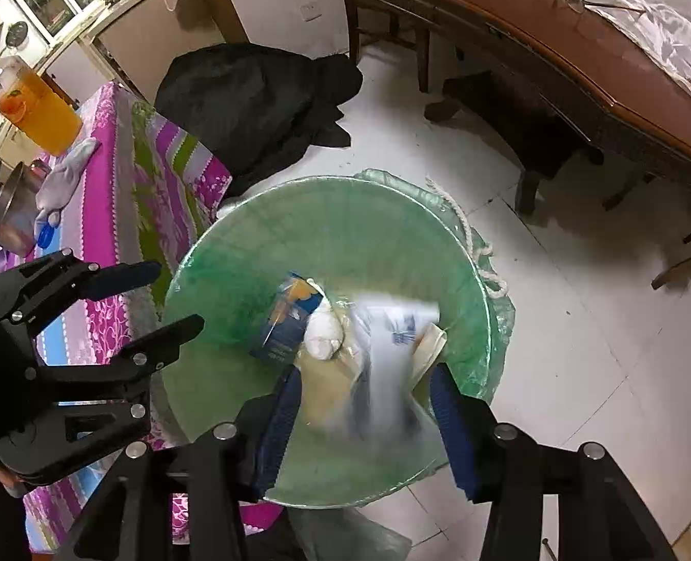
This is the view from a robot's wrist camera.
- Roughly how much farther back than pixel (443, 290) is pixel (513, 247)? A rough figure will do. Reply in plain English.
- Relative to pixel (443, 290), pixel (513, 247) is further back by 67 centimetres.
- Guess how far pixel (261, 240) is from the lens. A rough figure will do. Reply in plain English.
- The distance from the camera to pixel (261, 240) comes out to 29 centimetres.
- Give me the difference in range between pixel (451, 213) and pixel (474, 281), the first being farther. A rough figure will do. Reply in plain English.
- Relative to pixel (474, 281), pixel (451, 213) is further back by 3 centimetres.
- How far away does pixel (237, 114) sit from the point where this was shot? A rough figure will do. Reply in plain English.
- Pixel (237, 114) lies at roughly 107 centimetres from the camera.
